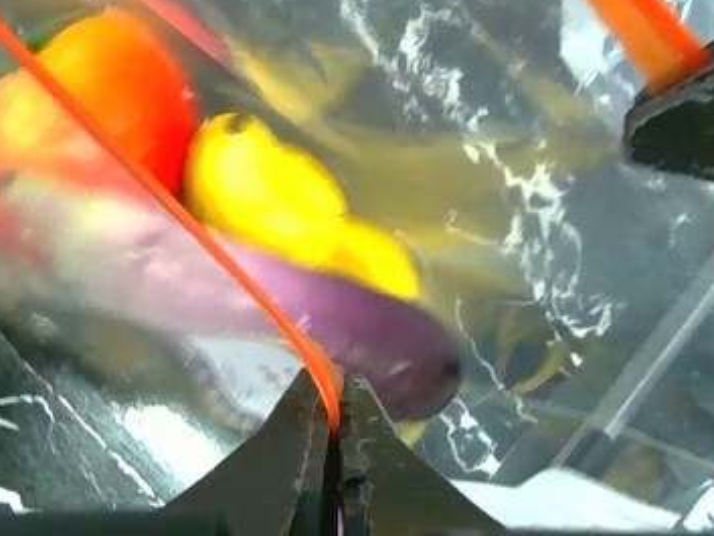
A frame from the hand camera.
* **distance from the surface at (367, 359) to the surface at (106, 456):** 8 inches
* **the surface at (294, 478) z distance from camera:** 3 inches
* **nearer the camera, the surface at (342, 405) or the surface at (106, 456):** The surface at (342, 405)
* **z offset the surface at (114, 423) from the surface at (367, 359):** 6 inches
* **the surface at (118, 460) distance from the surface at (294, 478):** 11 inches
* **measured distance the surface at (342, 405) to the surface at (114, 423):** 10 inches
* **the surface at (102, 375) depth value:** 14 inches
